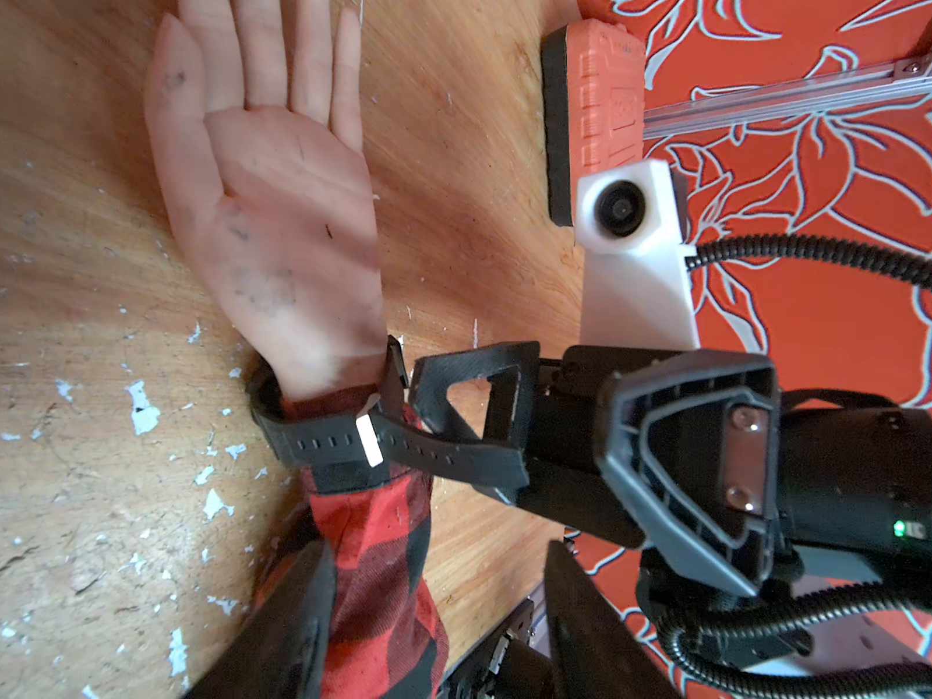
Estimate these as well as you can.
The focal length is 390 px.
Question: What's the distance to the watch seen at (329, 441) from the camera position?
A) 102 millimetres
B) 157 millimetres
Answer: B) 157 millimetres

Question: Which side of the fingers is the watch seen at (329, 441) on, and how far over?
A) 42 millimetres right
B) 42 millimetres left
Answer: B) 42 millimetres left

